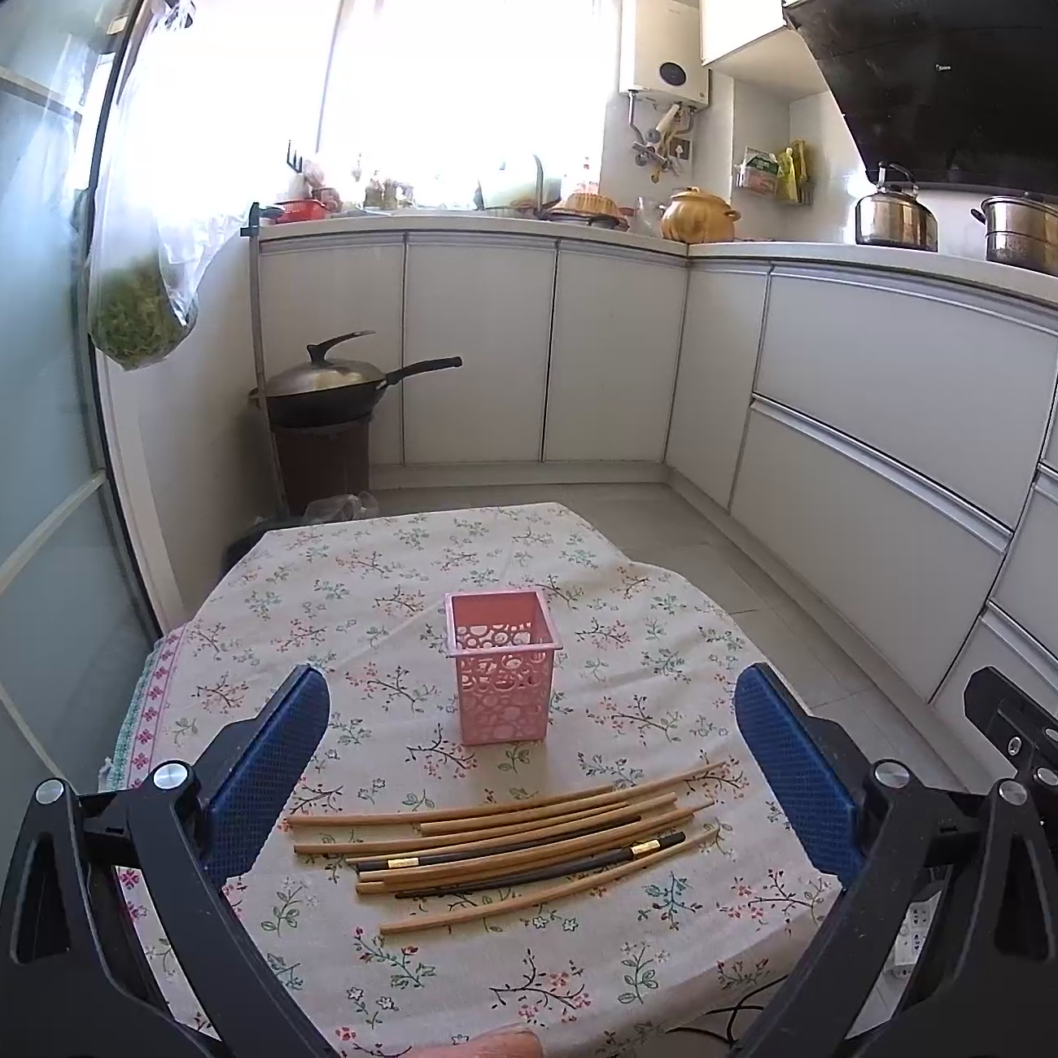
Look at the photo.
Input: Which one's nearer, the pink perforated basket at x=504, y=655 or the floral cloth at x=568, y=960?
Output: floral cloth
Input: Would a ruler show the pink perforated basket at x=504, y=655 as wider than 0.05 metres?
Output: Yes
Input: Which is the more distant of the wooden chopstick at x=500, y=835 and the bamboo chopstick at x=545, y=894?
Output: wooden chopstick
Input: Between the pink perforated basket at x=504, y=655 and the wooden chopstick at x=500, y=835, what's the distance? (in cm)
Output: 12.8
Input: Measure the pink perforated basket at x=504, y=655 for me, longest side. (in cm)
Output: 11.9
